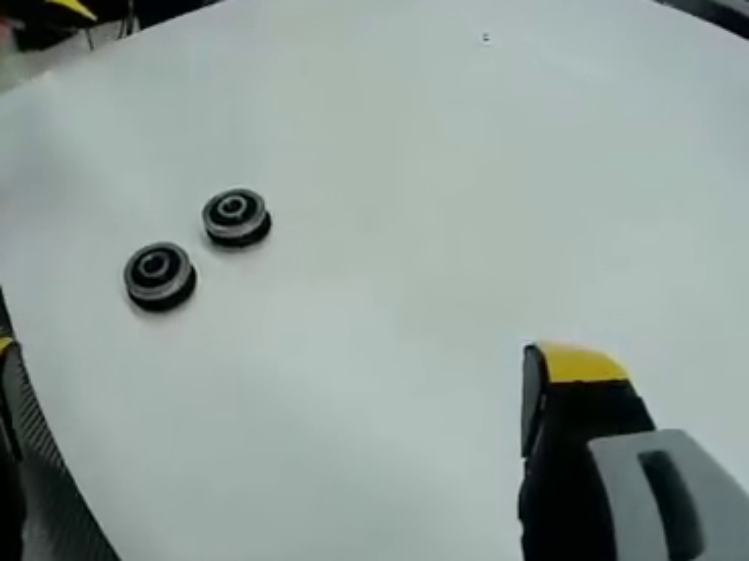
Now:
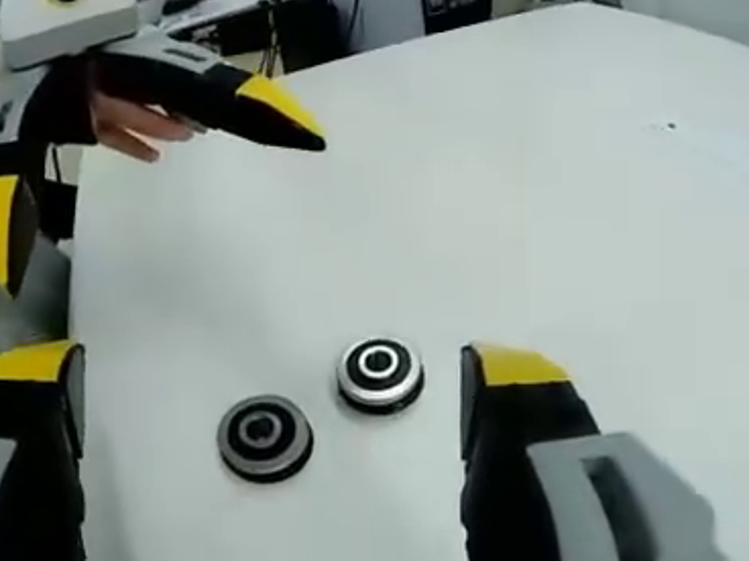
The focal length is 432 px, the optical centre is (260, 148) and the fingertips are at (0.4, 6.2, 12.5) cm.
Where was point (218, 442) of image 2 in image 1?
[124, 280]
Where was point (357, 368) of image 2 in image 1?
[216, 212]
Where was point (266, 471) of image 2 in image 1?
[161, 296]
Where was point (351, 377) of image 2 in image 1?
[212, 218]
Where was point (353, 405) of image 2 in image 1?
[218, 241]
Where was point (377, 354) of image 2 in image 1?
[231, 202]
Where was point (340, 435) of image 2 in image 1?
[213, 266]
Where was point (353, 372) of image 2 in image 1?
[213, 215]
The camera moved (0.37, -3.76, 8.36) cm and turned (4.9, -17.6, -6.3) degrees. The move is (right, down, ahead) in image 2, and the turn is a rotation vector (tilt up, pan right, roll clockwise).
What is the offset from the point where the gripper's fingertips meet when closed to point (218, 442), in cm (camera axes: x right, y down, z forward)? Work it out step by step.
In image 1: (124, 280)
Lens distortion: too large to triangulate
Depth by eye ≈ 16.1 cm
Right of the camera ≈ -1.9 cm
Down from the camera ≈ 13.2 cm
Offset = (right, down, depth) - fingertips = (-1.9, 13.2, 16.1) - (0.4, 6.2, 12.5) = (-2.3, 7.0, 3.6) cm
Between the fingers? no
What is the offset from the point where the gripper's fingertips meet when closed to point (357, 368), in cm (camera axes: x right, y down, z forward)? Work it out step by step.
In image 1: (216, 212)
Lens distortion: too large to triangulate
Depth by eye ≈ 18.0 cm
Right of the camera ≈ 4.5 cm
Down from the camera ≈ 10.4 cm
Offset = (right, down, depth) - fingertips = (4.5, 10.4, 18.0) - (0.4, 6.2, 12.5) = (4.1, 4.2, 5.5) cm
Between the fingers? no
